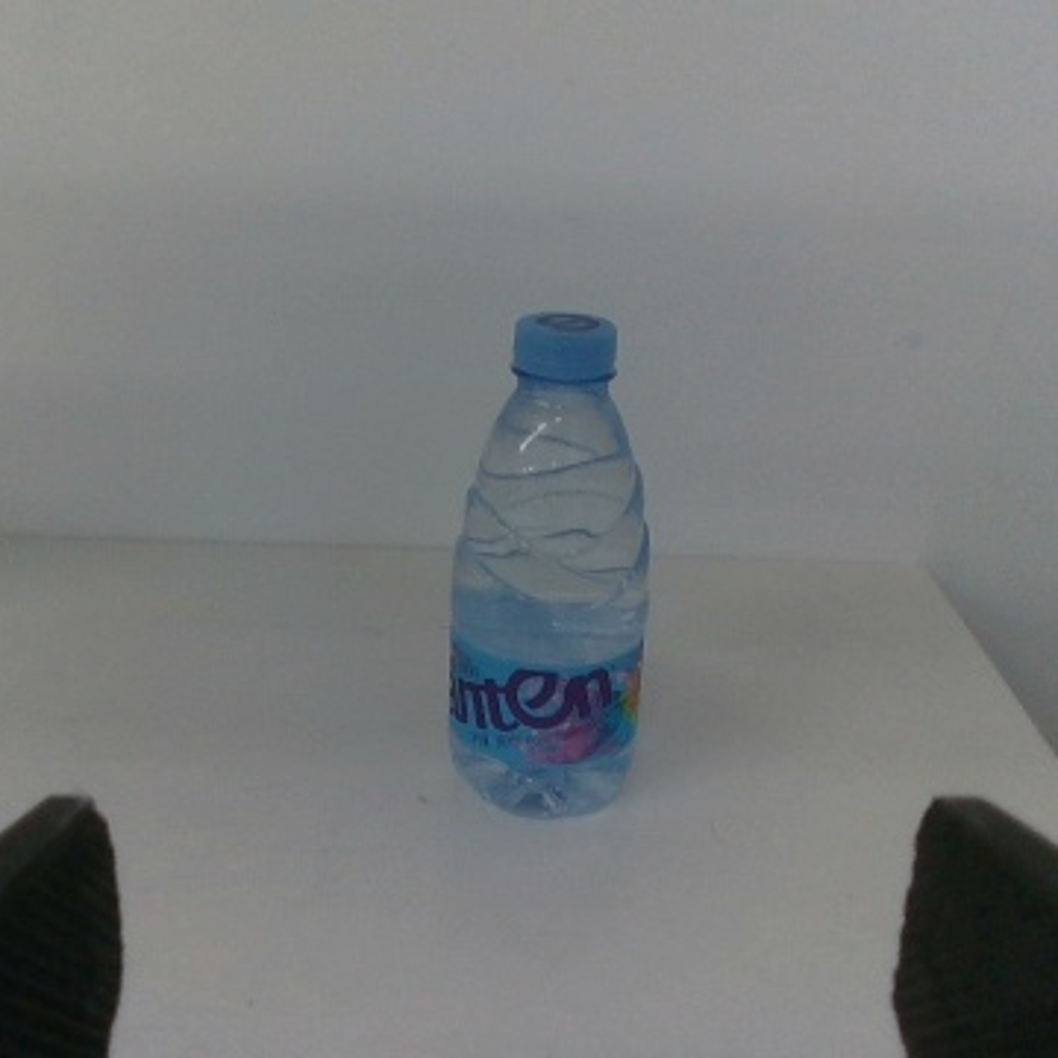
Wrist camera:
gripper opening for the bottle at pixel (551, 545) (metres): 0.064
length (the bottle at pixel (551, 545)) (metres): 0.169
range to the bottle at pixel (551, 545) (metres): 0.427
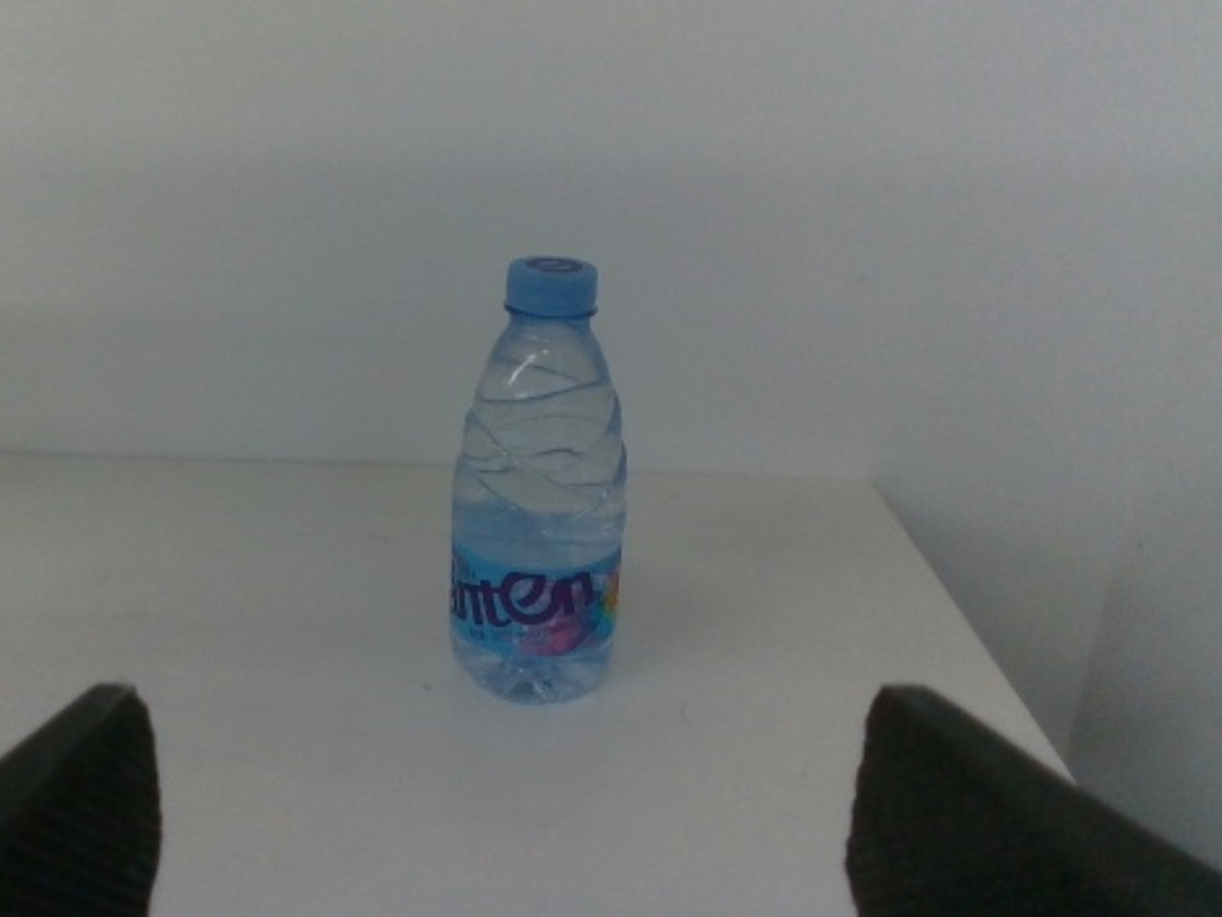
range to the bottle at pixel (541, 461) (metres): 0.428
